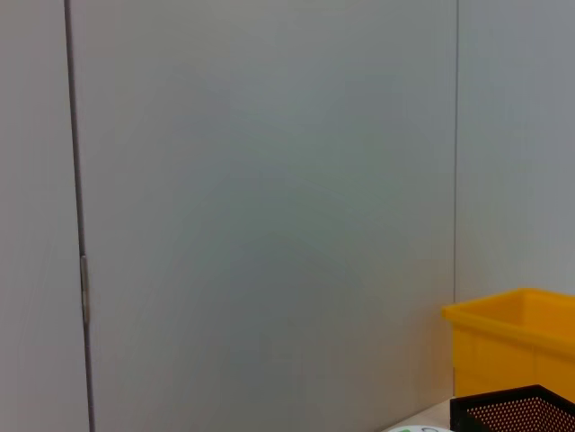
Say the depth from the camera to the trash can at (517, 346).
It's 48.0 centimetres away.
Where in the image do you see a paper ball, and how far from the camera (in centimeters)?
I can't answer that: there isn't a paper ball in the photo.
